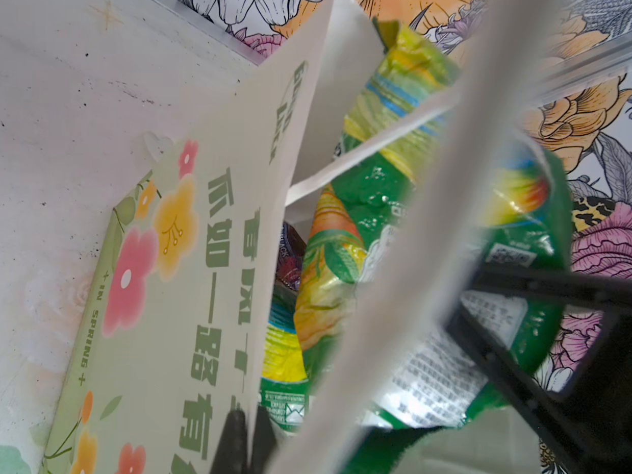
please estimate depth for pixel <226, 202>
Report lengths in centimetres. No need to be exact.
13 cm

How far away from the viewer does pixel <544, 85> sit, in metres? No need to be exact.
0.67 m

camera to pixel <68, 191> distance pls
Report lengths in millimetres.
264 mm

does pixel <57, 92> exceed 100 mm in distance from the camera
Yep

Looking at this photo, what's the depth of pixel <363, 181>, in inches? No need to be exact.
5 in

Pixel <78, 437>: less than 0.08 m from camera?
Nope

